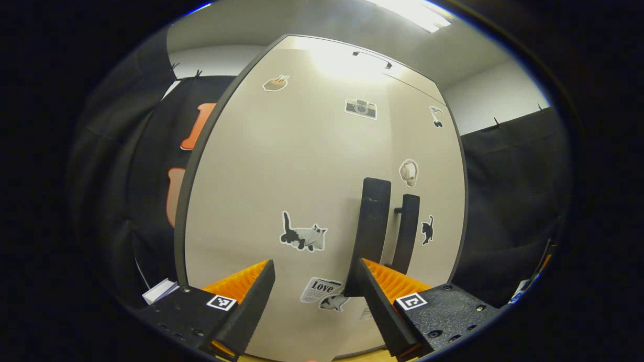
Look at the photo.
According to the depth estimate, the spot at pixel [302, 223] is 17.4 centimetres from the camera.
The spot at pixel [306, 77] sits 23.8 centimetres from the camera.
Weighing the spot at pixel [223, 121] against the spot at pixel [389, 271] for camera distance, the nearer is the spot at pixel [389, 271].
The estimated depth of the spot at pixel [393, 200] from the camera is 20.8 centimetres.
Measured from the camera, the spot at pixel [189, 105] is 55.4 centimetres away.
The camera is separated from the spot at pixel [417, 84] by 32.8 centimetres.
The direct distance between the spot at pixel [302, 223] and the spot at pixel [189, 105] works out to 88.5 centimetres.
